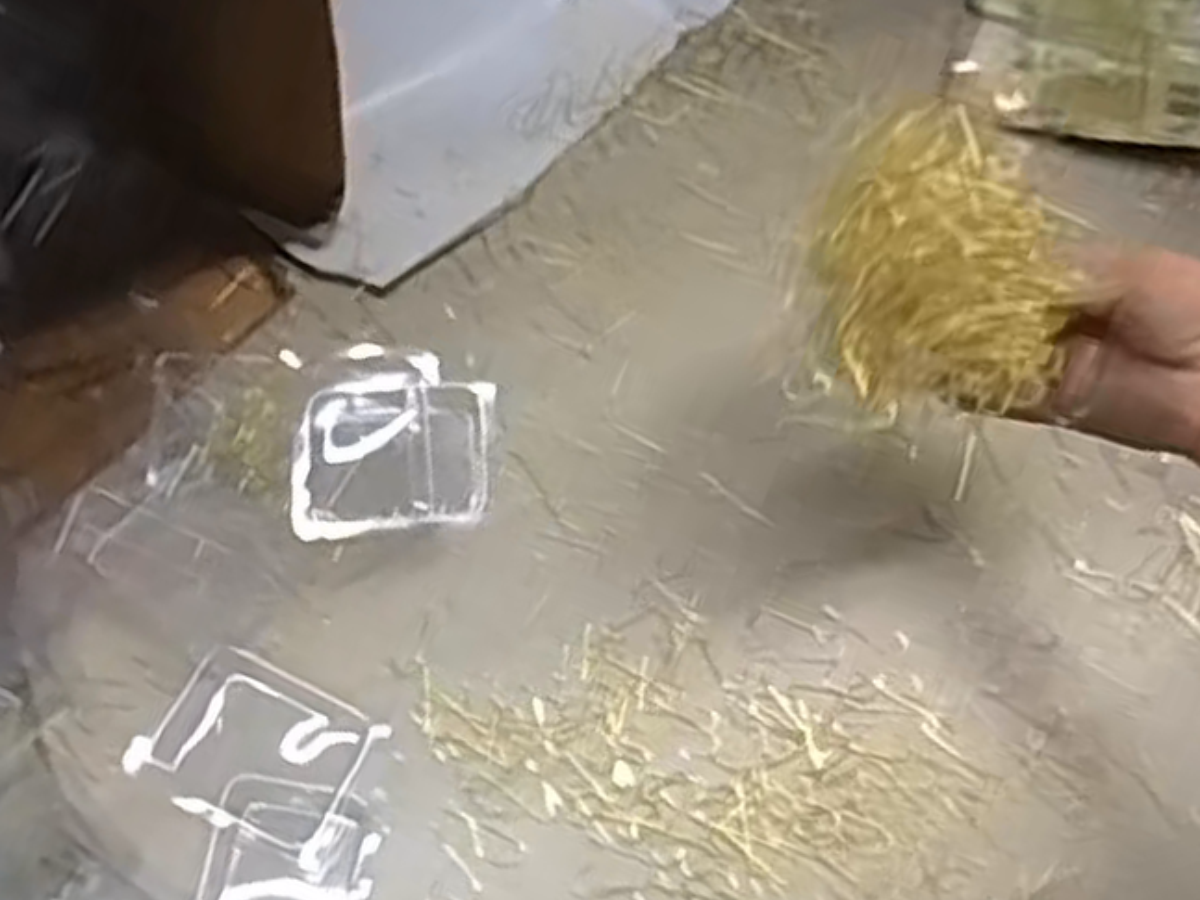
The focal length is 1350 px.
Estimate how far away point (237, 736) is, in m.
0.549
